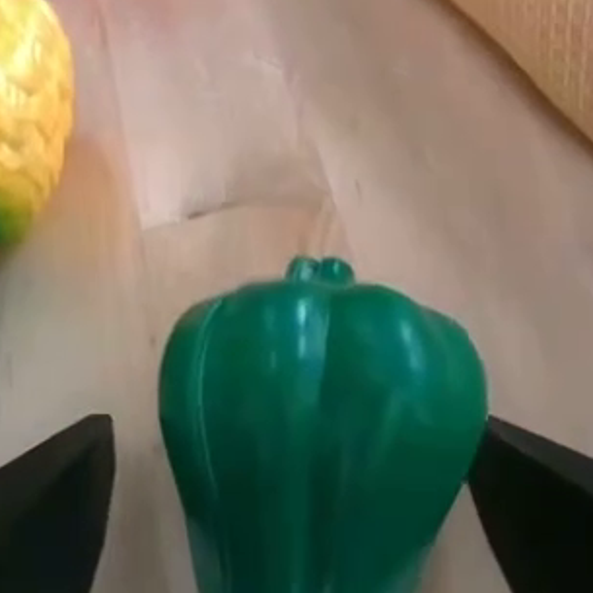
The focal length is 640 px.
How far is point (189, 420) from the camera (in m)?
0.084
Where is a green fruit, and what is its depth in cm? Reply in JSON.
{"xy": [325, 397], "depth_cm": 8.0}
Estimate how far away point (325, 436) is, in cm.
8.0
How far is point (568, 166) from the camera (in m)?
0.141
